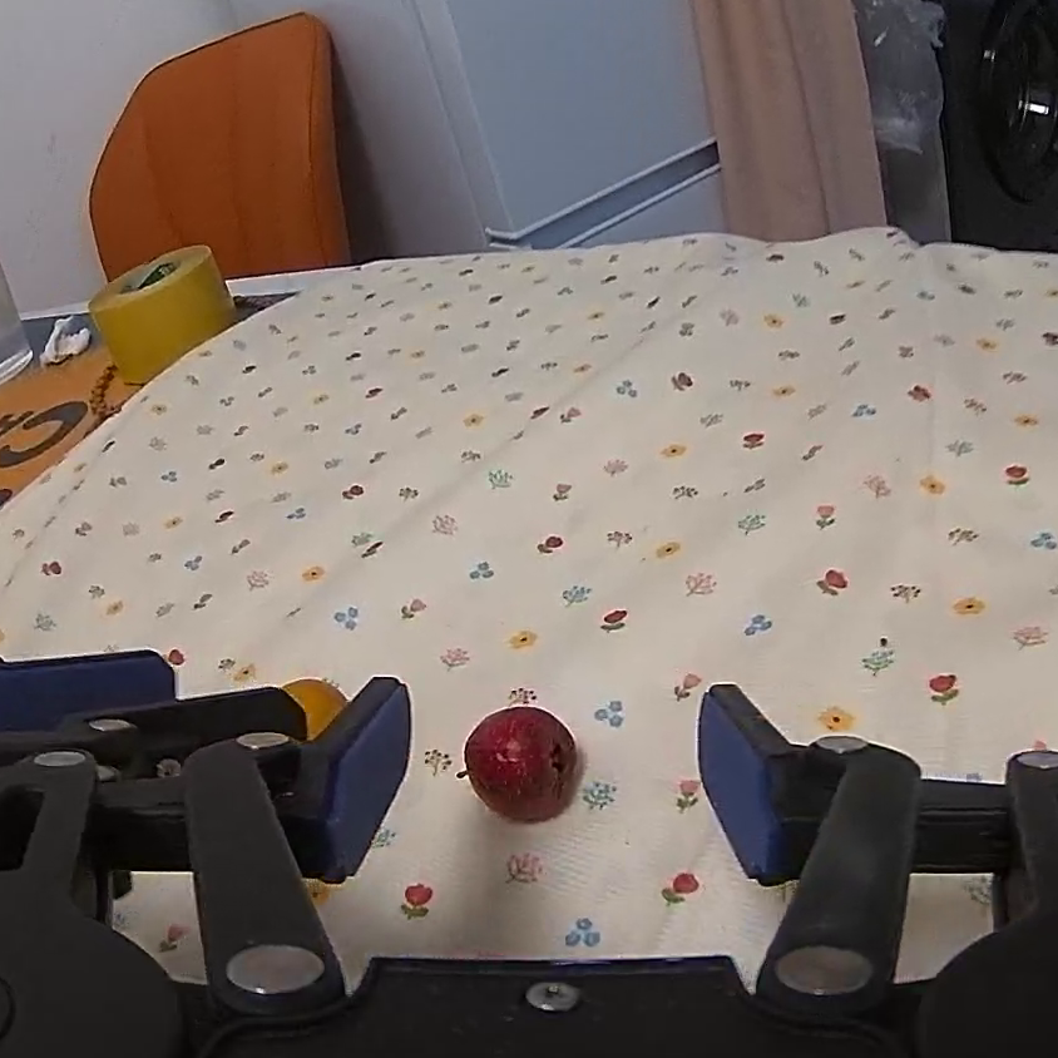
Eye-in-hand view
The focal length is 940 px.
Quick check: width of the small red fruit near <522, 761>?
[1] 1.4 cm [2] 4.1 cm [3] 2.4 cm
[3] 2.4 cm
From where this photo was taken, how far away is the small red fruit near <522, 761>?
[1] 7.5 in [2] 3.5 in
[1] 7.5 in
